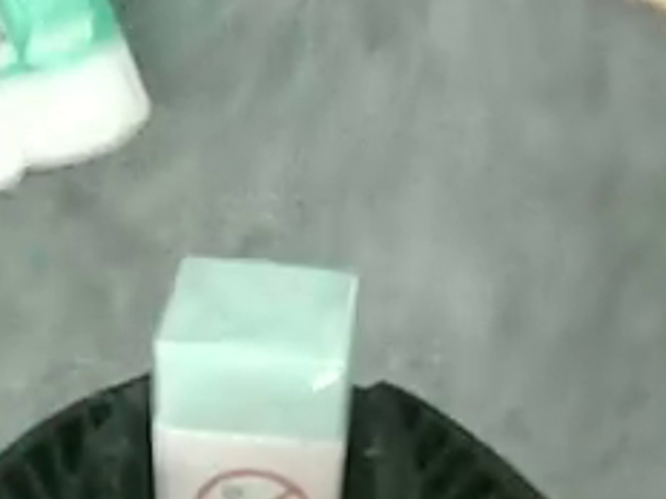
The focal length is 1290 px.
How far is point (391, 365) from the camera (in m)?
0.210
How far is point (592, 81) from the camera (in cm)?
19.1
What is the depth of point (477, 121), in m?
0.193
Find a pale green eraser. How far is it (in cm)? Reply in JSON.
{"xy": [251, 342], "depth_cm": 11.5}
